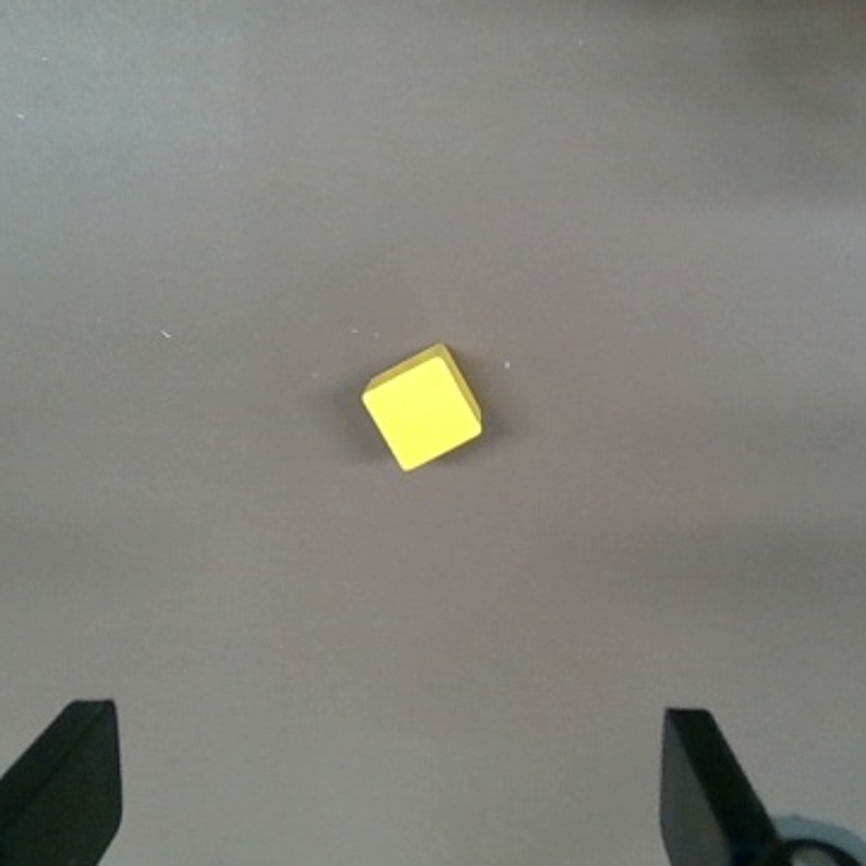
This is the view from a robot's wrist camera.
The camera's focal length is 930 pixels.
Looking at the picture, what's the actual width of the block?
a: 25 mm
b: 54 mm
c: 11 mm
b
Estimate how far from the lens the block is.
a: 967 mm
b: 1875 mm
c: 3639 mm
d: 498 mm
d
